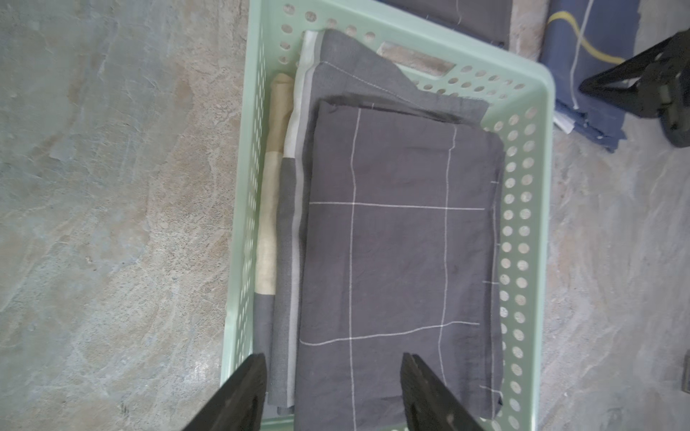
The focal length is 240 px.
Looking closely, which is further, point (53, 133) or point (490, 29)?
point (490, 29)

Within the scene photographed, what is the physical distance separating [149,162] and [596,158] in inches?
21.65

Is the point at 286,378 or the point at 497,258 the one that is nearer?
the point at 286,378

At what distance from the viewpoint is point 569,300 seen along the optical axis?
330 millimetres

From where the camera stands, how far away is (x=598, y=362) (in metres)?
0.35

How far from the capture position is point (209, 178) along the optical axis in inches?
8.08

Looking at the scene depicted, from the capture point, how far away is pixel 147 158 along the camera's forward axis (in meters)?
0.19

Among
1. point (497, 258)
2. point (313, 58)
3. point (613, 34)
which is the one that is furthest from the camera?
point (613, 34)

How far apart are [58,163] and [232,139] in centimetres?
12.1

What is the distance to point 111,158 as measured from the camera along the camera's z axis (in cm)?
18.6

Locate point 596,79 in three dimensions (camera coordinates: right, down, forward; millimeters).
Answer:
(344, -177, 321)

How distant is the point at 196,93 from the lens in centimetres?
20.3

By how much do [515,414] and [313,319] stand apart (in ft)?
0.65

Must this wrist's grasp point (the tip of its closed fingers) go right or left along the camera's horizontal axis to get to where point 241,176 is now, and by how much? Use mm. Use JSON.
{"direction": "left", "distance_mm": 55}

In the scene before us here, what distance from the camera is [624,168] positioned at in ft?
1.20

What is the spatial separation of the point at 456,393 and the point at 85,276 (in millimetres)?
307

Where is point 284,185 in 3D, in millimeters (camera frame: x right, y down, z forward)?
(-43, -26, 190)

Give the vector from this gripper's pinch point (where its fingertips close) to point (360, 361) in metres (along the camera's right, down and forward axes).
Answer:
(0.016, 0.047, 0.084)

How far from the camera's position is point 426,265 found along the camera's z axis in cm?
18.9

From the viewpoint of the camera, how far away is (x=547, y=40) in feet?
1.03

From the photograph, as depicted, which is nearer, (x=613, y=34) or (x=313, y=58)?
(x=313, y=58)

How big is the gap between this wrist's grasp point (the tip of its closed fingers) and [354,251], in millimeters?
88

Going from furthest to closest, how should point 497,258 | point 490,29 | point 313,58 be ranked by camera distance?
point 490,29
point 497,258
point 313,58

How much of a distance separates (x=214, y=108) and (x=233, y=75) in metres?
0.03

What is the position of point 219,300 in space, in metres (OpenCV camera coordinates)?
(-0.102, 0.063, 0.207)

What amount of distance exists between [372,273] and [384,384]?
8.1cm

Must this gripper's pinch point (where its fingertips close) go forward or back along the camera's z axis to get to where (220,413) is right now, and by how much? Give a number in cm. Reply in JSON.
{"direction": "back", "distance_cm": 3.1}
